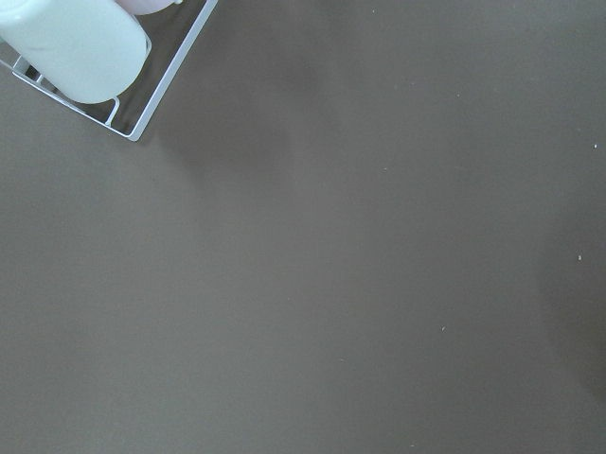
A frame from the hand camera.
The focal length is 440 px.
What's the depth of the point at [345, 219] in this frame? 0.382 m
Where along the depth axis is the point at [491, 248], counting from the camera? 0.375 m
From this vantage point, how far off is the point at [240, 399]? 0.375 m
